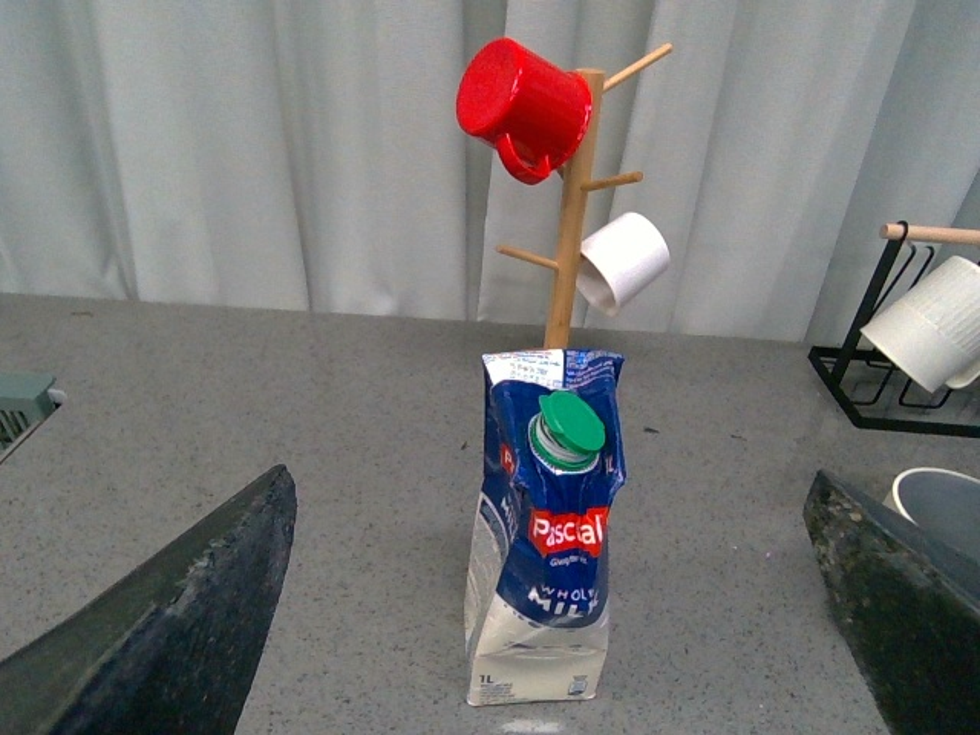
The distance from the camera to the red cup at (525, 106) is 40.3 centimetres.
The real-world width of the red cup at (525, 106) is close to 9.4 centimetres.
